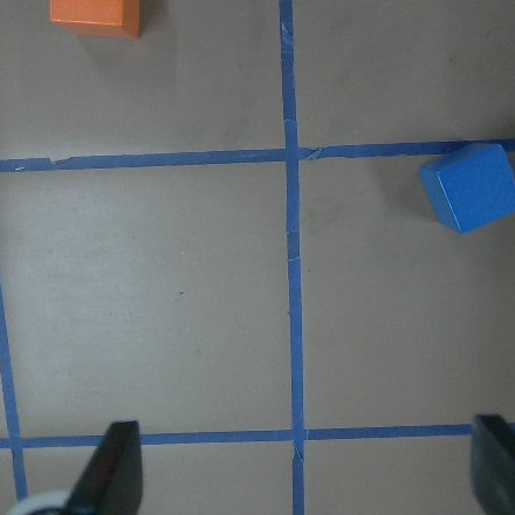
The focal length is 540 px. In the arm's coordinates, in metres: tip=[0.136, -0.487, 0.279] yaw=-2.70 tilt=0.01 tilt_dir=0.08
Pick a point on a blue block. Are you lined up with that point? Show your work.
Blue block: pixel (472, 186)
Where the gripper would land: (281, 267)
Error right in the picture ≈ 0.133 m
Error up in the picture ≈ 0.063 m
Picture right, in the arm's axes = (cos(yaw), sin(yaw)) = (cos(-2.70), sin(-2.70)) = (-0.904, -0.427)
Picture up, in the arm's axes = (-sin(yaw), cos(yaw)) = (0.427, -0.904)
Move = error right × picture right + error up × picture up = 0.133 × (-0.904, -0.427) + 0.063 × (0.427, -0.904) = (-0.093, -0.114) m
New position = tip + move = (0.136, -0.487) + (-0.093, -0.114) = (0.043, -0.601) m
Distance to move = √((-0.093)² + (-0.114)²) = 0.147 m
Lined up (within 0.02 m)? 0.147 ≥ 0.02, so no
